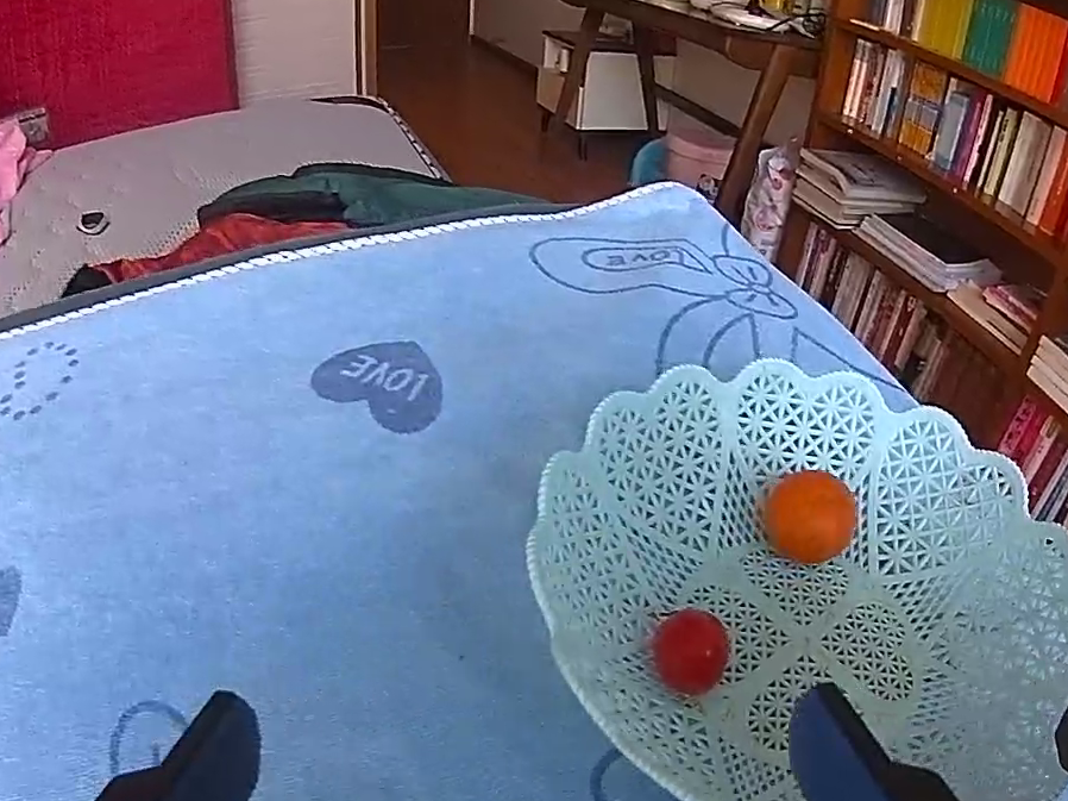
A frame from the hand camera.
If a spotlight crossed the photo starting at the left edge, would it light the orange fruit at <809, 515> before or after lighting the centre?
after

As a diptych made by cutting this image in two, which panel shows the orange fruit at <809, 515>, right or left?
right

